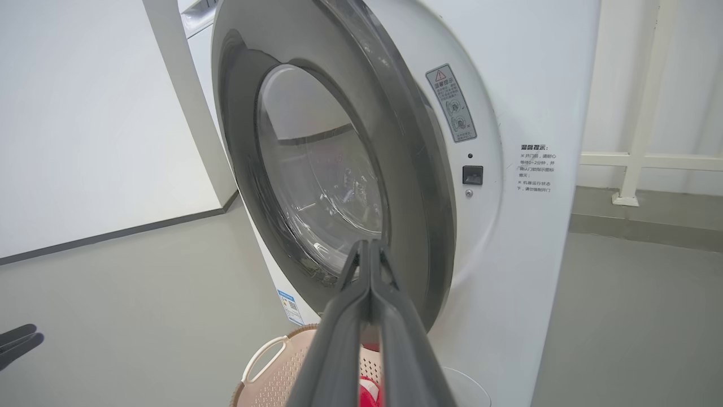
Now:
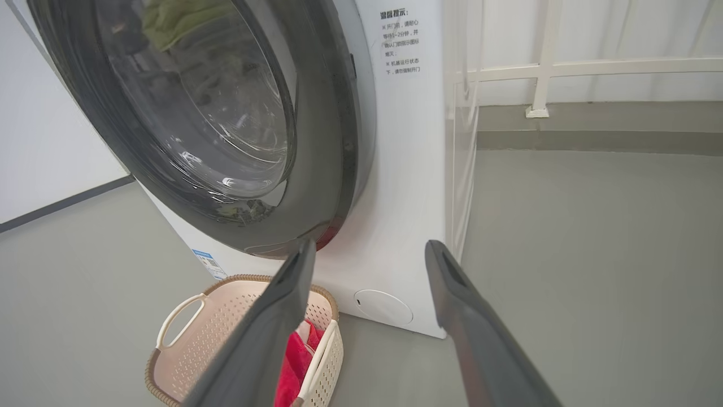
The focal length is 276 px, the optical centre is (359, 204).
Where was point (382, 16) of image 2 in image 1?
[522, 147]
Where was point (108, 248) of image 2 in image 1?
[194, 269]
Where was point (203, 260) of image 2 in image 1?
[284, 301]
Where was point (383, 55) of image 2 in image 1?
[517, 175]
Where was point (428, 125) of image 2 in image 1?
[550, 236]
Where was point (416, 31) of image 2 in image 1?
[552, 163]
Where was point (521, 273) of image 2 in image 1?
[609, 380]
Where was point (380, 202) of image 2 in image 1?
[483, 290]
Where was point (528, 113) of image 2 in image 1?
[615, 199]
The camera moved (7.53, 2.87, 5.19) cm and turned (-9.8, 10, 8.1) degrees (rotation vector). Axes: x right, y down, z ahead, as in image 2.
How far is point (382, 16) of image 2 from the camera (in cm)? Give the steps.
Same point in image 1: (522, 147)
Lens distortion: small
With the camera's turn undone = (522, 147) rotated by (9.8, -10, -8.1) degrees = (457, 83)
Parallax in x = 457 - 382 = 75 px
Pixels from centre = 457 - 359 = 98 px
Depth = (focal length * move right - pixels from centre * move ahead) / parallax = (276 * 7.53 - 98 * 5.19) / 75 = (2078.28 - 508.62) / 75 = 1569.66 / 75 = 20.9 cm
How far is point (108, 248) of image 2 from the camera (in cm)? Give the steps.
Same point in image 1: (194, 269)
Lens distortion: too large to triangulate
Depth ~ 93.1 cm
